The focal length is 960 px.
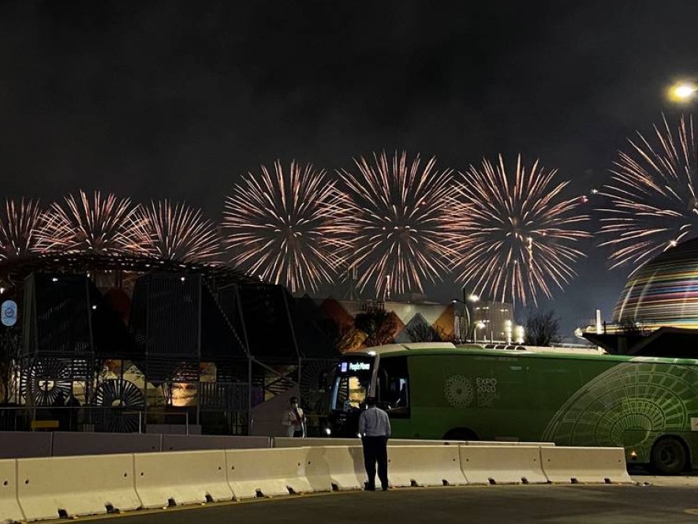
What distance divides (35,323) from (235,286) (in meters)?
8.18

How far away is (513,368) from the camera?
2487cm

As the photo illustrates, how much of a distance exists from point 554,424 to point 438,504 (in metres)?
11.4

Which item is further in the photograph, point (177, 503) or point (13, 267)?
point (13, 267)

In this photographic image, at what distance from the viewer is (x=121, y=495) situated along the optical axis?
13211mm

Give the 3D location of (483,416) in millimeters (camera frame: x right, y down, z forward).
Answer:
(3425, 3917, 24277)

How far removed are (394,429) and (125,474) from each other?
11023 millimetres

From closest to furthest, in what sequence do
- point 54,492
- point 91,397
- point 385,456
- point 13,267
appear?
point 54,492
point 385,456
point 91,397
point 13,267

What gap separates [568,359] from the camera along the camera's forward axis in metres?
25.3

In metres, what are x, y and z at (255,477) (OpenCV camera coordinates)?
(-1.49, 3.42, 15.34)

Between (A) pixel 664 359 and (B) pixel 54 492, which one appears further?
(A) pixel 664 359

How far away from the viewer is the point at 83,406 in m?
31.7

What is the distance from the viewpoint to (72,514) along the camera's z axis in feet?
40.6

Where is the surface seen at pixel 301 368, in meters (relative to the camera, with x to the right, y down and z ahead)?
(-2.00, 4.54, 40.91)

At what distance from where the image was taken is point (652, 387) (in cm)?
2555

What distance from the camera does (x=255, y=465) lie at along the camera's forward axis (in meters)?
15.4

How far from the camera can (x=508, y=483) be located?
18.4 meters

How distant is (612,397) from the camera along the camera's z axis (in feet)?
83.4

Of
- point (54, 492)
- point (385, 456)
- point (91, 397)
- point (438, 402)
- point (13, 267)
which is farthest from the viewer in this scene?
point (13, 267)

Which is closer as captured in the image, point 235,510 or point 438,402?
point 235,510

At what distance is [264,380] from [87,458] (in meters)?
30.8

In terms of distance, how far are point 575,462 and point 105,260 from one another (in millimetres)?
39076

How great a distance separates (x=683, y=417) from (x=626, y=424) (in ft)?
5.45
